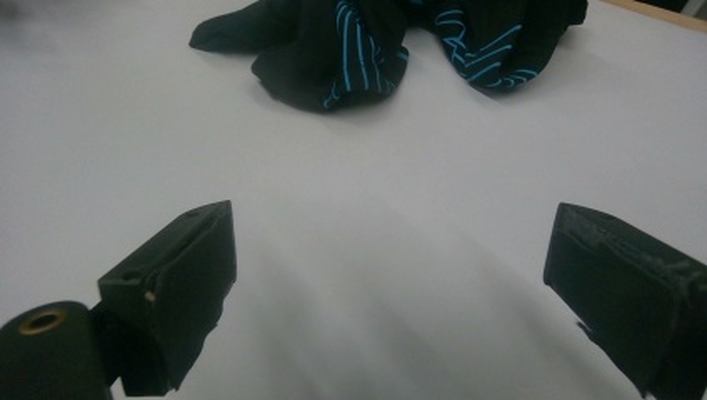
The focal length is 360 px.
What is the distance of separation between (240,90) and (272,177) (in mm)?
83

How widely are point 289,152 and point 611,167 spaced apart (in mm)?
172

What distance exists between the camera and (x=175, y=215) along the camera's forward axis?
0.549ft

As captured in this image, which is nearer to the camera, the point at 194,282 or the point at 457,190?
the point at 194,282

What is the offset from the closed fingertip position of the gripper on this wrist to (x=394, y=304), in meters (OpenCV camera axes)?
(0.007, 0.034, 0.028)

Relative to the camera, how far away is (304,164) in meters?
0.19

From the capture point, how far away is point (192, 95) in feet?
0.75

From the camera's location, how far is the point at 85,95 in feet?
0.74

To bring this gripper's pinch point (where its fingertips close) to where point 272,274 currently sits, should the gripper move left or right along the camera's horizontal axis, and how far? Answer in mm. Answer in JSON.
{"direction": "left", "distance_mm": 42}

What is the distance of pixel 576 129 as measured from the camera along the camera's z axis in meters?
0.21

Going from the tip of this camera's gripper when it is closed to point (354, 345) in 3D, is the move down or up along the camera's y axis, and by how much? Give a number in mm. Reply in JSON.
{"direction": "down", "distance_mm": 46}

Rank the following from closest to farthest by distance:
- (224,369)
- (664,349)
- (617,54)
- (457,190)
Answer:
(664,349) < (224,369) < (457,190) < (617,54)

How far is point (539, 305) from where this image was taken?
14.0 centimetres

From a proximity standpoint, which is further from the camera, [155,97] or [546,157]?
[155,97]

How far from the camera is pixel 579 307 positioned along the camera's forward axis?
0.08m

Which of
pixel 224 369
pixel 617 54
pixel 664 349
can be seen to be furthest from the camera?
pixel 617 54

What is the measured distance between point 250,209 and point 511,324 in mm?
120

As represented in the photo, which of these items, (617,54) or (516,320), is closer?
(516,320)

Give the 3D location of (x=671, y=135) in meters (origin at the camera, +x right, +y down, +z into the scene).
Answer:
(0.186, -0.037, 0.210)

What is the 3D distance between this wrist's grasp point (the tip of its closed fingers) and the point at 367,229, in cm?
5.1

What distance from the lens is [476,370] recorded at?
4.90 inches

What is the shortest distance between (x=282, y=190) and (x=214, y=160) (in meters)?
0.04

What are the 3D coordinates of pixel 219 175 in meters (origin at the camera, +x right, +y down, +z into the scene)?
(-0.068, -0.012, 0.183)

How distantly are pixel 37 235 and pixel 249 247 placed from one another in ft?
0.31

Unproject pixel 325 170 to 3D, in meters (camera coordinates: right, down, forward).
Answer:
(-0.014, -0.015, 0.187)

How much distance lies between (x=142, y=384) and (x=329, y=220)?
10.7cm

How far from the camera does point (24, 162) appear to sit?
0.19 metres
